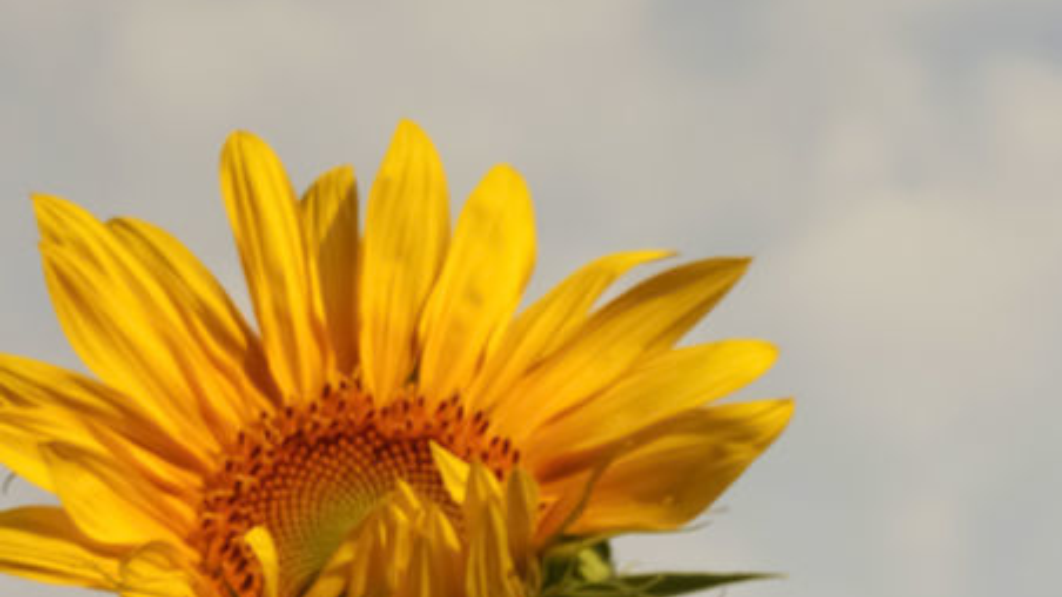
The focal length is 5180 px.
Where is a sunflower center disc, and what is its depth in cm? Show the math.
Pixel: (332, 475)
Opposite edges: (196, 541), (471, 412)
Size in pixels = sqrt((471 - 196)^2 + (541 - 412)^2) = 304 px
True size ≈ 6.2 cm
Depth = focal length * true size / size in pixels = 5180 * 6.2 / 304 = 105.6 cm
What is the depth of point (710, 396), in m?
1.073
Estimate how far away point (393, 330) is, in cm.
107.2
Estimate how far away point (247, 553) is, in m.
1.043
